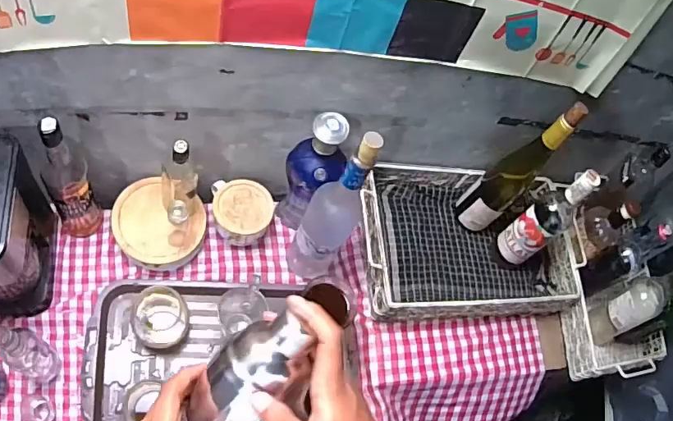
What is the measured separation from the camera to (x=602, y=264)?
0.894 metres

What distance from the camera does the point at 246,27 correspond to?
0.568 meters

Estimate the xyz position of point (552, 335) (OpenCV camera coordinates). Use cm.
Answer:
(43.5, 23.5, 91.6)

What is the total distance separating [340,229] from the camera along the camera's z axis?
29.47 inches

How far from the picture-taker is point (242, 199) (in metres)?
0.831

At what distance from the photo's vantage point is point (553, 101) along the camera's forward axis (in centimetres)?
79.9

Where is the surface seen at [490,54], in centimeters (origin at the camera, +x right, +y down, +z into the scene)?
(22.3, -21.7, 66.8)

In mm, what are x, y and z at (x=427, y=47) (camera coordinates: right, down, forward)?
(127, -216, 646)

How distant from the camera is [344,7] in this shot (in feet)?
1.856

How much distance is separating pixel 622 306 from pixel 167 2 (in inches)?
35.23

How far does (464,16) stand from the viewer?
1.967ft

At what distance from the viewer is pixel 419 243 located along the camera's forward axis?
920 mm

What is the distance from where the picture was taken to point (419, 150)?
0.866 meters
